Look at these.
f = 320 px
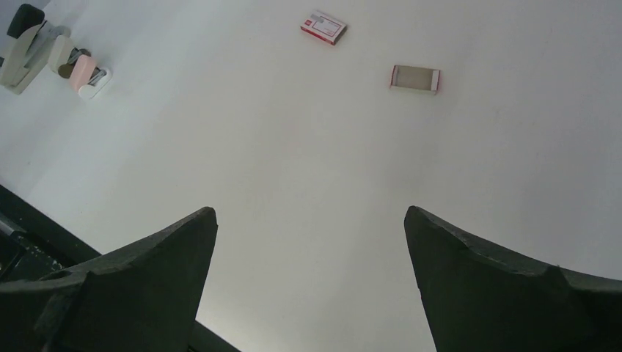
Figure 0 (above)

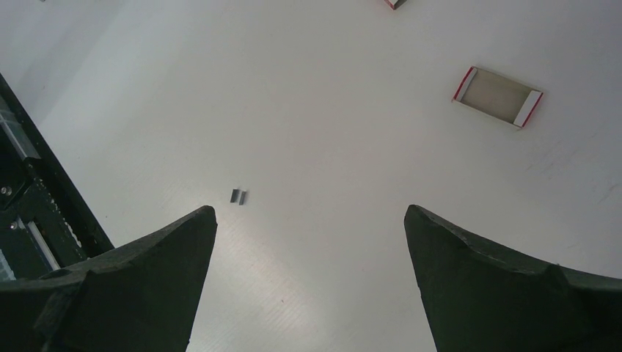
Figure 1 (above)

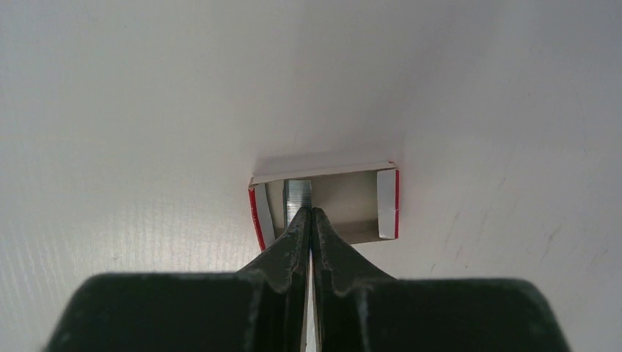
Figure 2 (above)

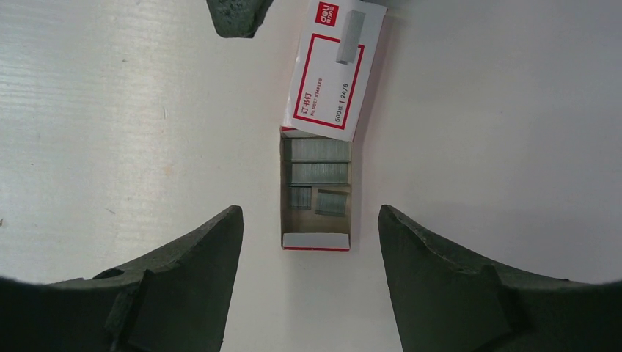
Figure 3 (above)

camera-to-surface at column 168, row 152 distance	17cm
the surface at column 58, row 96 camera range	17cm
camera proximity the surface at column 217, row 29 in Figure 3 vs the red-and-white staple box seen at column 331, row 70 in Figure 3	the surface at column 217, row 29 in Figure 3
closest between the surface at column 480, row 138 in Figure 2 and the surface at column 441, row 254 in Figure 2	the surface at column 480, row 138 in Figure 2
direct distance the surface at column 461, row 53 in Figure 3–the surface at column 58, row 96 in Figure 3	22cm
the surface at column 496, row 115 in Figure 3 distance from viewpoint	17cm
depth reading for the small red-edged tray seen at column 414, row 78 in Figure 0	47cm
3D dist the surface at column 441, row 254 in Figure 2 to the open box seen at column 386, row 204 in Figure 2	5cm
